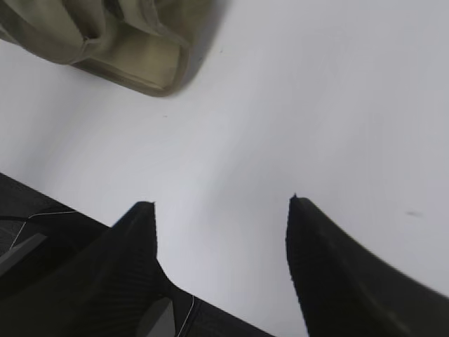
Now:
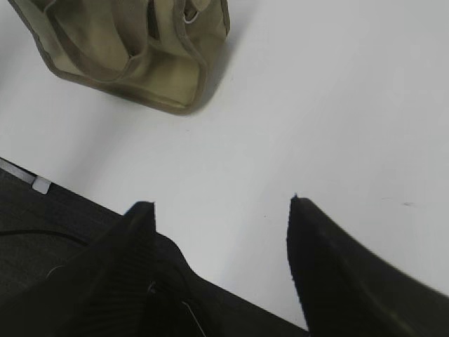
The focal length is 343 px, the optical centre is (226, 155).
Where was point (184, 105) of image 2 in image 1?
[162, 87]
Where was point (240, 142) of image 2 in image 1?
[229, 135]
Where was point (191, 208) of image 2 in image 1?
[170, 211]
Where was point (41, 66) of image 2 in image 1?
out of view
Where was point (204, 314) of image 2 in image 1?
hidden
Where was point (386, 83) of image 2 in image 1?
[409, 65]
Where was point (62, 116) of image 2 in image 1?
[12, 93]
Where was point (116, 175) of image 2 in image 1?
[83, 170]
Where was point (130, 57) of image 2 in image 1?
[86, 39]
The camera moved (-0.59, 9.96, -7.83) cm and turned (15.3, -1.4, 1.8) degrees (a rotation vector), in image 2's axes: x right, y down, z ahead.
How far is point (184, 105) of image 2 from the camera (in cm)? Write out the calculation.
In image 1: (162, 87)
Lens distortion: small
Without the rotation = (162, 87) rotated by (-15.3, 1.4, -1.8) degrees = (171, 181)
Parallax in y = 181 - 105 = 76 px
Pixels from centre = 181 - 155 = 26 px
Depth = (focal length × move down - pixels from centre × move ahead) / parallax = (343 × 9.96 - 26 × (-7.83)) / 76 = (3416.28 - (-203.58)) / 76 = 3619.86 / 76 = 47.6 cm
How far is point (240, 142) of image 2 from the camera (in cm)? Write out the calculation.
In image 1: (229, 135)
Lens distortion: small
Without the rotation = (229, 135) rotated by (-15.3, 1.4, -1.8) degrees = (238, 227)
Parallax in y = 227 - 142 = 85 px
Pixels from centre = 227 - 155 = 72 px
Depth = (focal length × move down - pixels from centre × move ahead) / parallax = (343 × 9.96 - 72 × (-7.83)) / 85 = (3416.28 - (-563.76)) / 85 = 3980.04 / 85 = 46.8 cm
